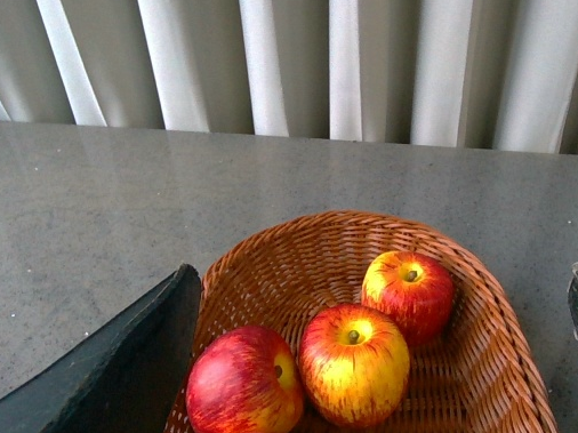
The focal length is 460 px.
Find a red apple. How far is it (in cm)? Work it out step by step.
Pixel: (406, 285)
Edge pixels: (374, 259), (445, 322)
Size in pixels = sqrt((445 - 374)**2 + (322 - 259)**2) = 95 px
True size ~ 7.2 cm
Depth = focal length * true size / size in pixels = 460 * 7.2 / 95 = 34.9 cm
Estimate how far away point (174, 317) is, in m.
0.09
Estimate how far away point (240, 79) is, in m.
0.72
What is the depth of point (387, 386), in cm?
27.2
